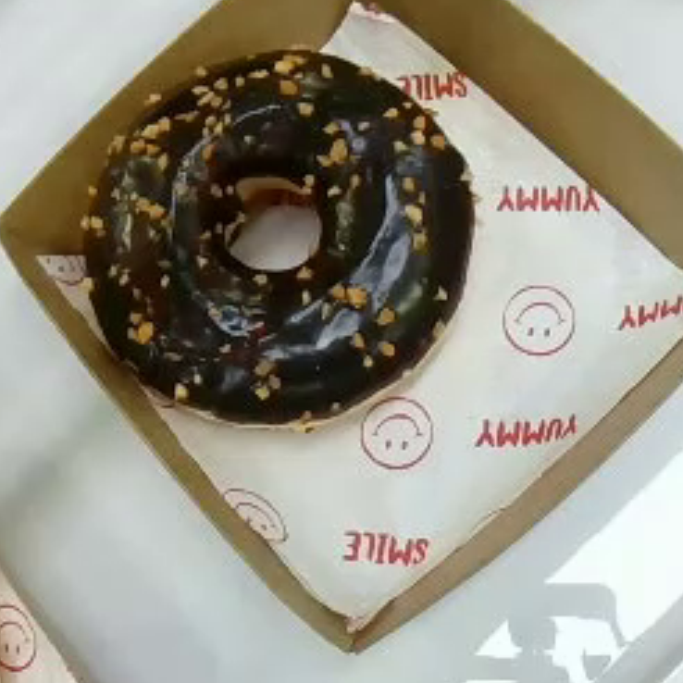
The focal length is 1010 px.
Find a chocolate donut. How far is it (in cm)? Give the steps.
Pixel: (245, 342)
Edges: (84, 237), (470, 237)
Size in the image = 470 − 84 = 386 px
Real size ≈ 9.2 cm
Distance from the camera = focal length × real size ÷ size in the image = 1010 × 9.2 ÷ 386 = 24.1 cm
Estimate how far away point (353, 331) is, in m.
0.220
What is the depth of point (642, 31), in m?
0.233
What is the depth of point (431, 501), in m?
0.231
